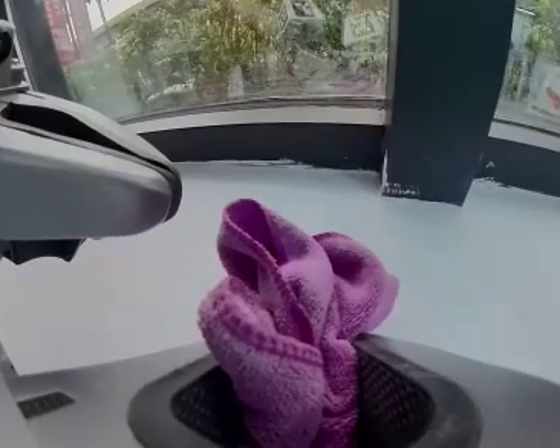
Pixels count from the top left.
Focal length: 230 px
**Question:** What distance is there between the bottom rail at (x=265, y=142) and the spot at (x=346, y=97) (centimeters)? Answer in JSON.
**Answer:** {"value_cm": 12}

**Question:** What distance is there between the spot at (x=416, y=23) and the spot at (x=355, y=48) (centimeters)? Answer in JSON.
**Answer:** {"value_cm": 14}

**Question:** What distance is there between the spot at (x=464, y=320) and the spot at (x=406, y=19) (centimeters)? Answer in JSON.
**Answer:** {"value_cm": 18}

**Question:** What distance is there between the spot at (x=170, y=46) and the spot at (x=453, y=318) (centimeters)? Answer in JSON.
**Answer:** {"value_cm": 46}

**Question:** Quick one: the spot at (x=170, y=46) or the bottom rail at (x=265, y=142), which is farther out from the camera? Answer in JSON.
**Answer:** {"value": "spot at (x=170, y=46)"}

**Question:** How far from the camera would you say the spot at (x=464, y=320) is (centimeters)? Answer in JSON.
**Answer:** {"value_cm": 10}

